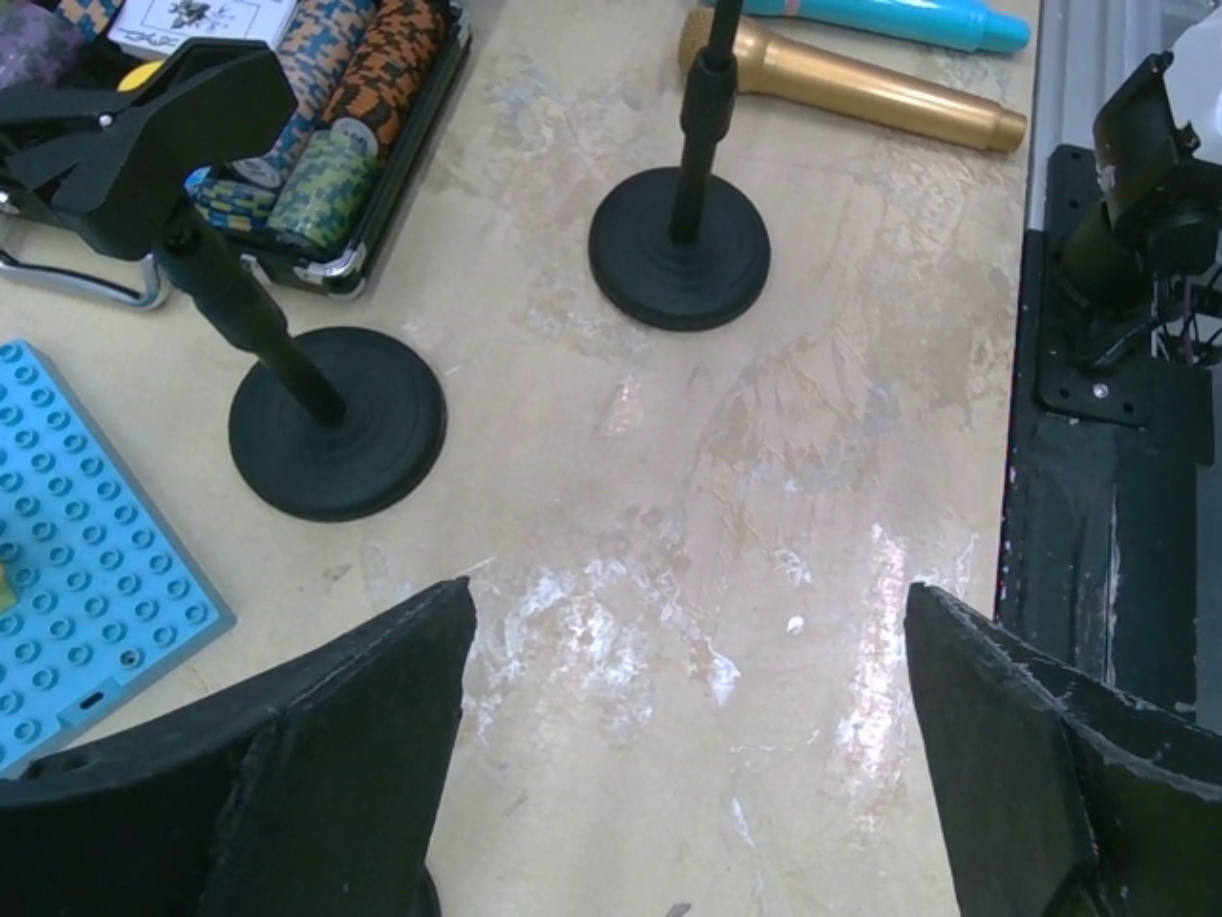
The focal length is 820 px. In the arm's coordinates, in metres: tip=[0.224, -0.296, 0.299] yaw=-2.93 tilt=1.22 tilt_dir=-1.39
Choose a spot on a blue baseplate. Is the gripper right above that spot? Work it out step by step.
Blue baseplate: pixel (115, 612)
Where the gripper would land: (668, 724)
Gap right in the picture ≈ -0.263 m
Gap up in the picture ≈ 0.047 m
Picture right, in the arm's axes = (cos(yaw), sin(yaw)) = (cos(-2.93), sin(-2.93)) = (-0.978, -0.210)
Picture up, in the arm's axes = (-sin(yaw), cos(yaw)) = (0.210, -0.978)
Move = gap right × picture right + gap up × picture up = -0.263 × (-0.978, -0.210) + 0.047 × (0.210, -0.978) = (0.267, 0.009) m
Target = tip + move = (0.224, -0.296) + (0.267, 0.009) = (0.491, -0.287) m
Distance to move = √(0.267² + 0.009²) = 0.267 m
Lined up (within 0.02 m)? 0.267 ≥ 0.02, so no
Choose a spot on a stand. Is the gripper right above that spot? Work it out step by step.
Stand: pixel (676, 228)
Where the gripper would land: (668, 724)
Gap right in the picture ≈ -0.002 m
Gap up in the picture ≈ 0.271 m
Picture right, in the arm's axes = (cos(yaw), sin(yaw)) = (cos(-2.93), sin(-2.93)) = (-0.978, -0.210)
Picture up, in the arm's axes = (-sin(yaw), cos(yaw)) = (0.210, -0.978)
Move = gap right × picture right + gap up × picture up = -0.002 × (-0.978, -0.210) + 0.271 × (0.210, -0.978) = (0.059, -0.265) m
Target = tip + move = (0.224, -0.296) + (0.059, -0.265) = (0.283, -0.561) m
Distance to move = √(0.059² + (-0.265)²) = 0.271 m
Lined up (within 0.02 m)? 0.271 ≥ 0.02, so no
